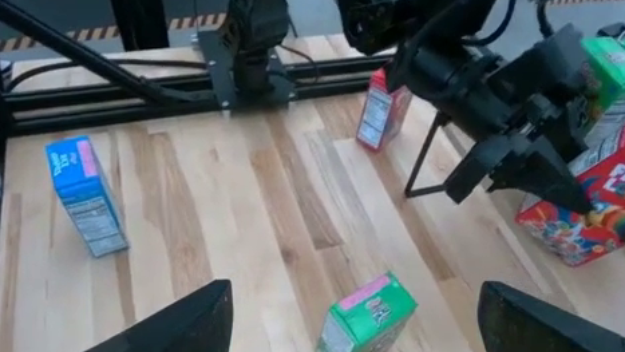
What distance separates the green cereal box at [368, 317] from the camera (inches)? Approx. 14.8 in
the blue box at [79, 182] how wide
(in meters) Approx. 0.045 m
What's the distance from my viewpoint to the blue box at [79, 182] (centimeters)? Approx. 42.6 cm
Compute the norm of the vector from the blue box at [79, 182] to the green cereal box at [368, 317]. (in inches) Approx. 12.2 in
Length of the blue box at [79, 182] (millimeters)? Approx. 133 mm
